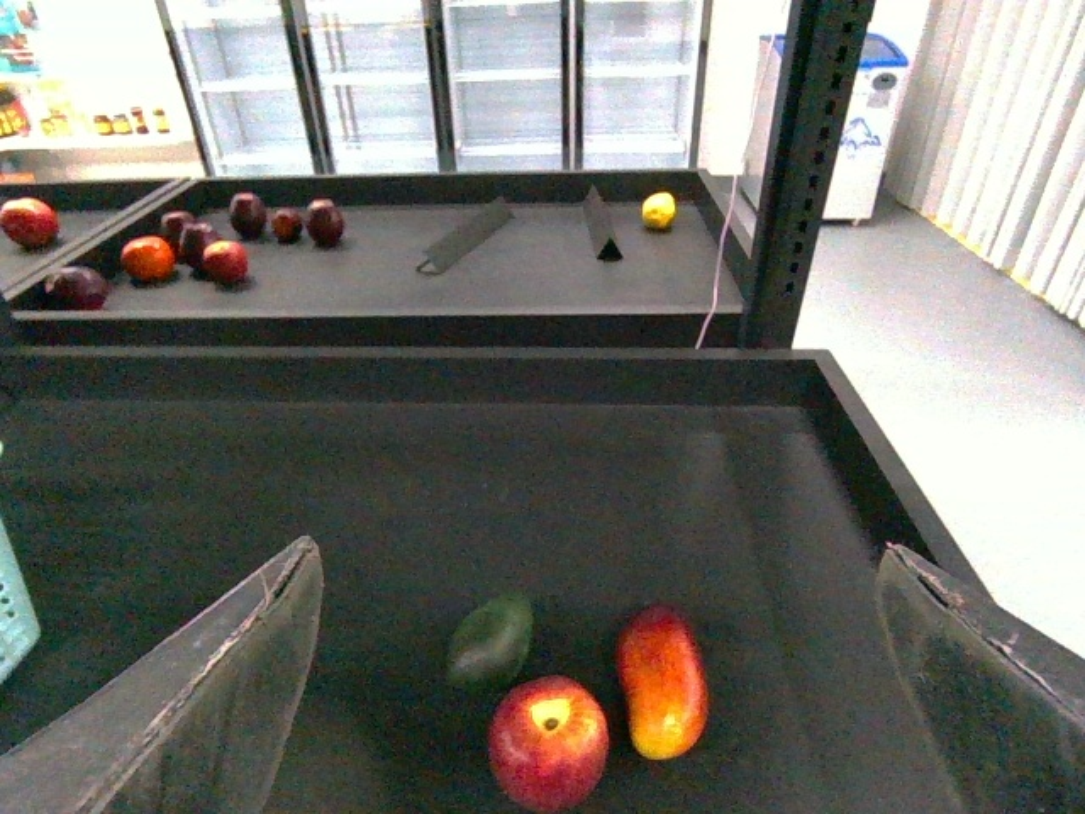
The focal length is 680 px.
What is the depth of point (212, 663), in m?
0.07
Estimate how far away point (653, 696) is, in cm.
47.8
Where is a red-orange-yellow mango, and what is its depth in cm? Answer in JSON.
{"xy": [662, 679], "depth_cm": 48.5}
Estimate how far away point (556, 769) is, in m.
0.43
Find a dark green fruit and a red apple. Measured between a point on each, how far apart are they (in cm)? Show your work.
Dark green fruit: at (494, 640), depth ≈ 51.5 cm
Red apple: at (548, 741), depth ≈ 43.7 cm
Gap across the image ≈ 5.7 cm
Depth gap = 51.5 - 43.7 = 7.8 cm
Distance = sqrt(gap across the image^2 + depth gap^2) = sqrt(5.7^2 + 7.8^2) = 9.7 cm
